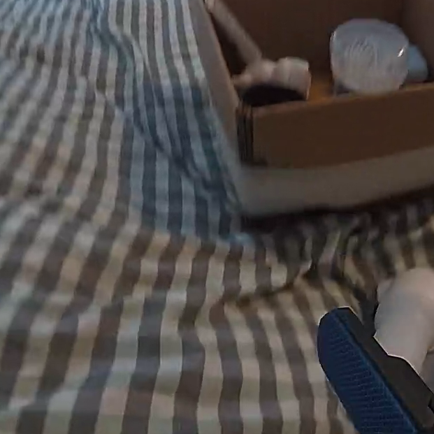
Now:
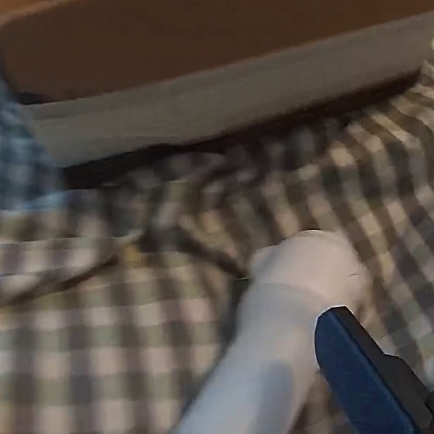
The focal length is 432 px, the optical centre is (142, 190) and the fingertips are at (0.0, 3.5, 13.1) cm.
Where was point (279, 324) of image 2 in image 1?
[400, 334]
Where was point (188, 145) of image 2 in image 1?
[338, 209]
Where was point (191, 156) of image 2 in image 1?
[336, 217]
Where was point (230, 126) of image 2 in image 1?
[368, 199]
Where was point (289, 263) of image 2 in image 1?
[403, 294]
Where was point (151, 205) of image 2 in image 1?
[315, 247]
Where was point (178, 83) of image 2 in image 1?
[349, 167]
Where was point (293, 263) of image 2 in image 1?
[405, 294]
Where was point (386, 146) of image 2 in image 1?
out of view
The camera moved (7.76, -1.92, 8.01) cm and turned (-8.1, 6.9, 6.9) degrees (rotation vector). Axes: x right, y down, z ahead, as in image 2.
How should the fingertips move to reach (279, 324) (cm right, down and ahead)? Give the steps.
Match in image 1: (400, 334)
Lens distortion: too large to triangulate
Estimated depth ≈ 13.5 cm
Right of the camera ≈ 4.6 cm
Down from the camera ≈ 4.5 cm
Offset = (right, down, depth) − fingertips = (4.6, 4.5, 13.5) − (0.0, 3.5, 13.1) = (4.6, 1.0, 0.4) cm
Between the fingers? maybe
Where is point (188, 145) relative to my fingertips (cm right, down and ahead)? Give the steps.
Match in image 1: (338, 209)
Lens distortion: too large to triangulate
Estimated depth ≈ 20.6 cm
Right of the camera = (x − centre x) × depth / focal length = (188 − 142) × 20.6 / 432 = 2.2 cm
Down from the camera = (y − centre y) × depth / focal length = (145 − 190) × 20.6 / 432 = -2.1 cm
Offset = (right, down, depth) − fingertips = (2.2, -2.1, 20.6) − (0.0, 3.5, 13.1) = (2.2, -5.6, 7.5) cm
Between the fingers? no
